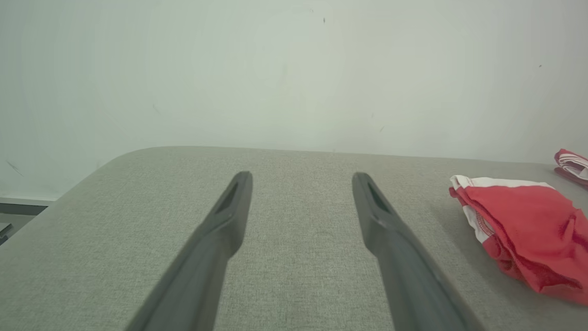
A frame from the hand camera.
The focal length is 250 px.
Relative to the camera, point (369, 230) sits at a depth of 8.7 cm.
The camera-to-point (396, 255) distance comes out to 7.3 cm.
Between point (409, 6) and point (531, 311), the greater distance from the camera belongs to point (409, 6).
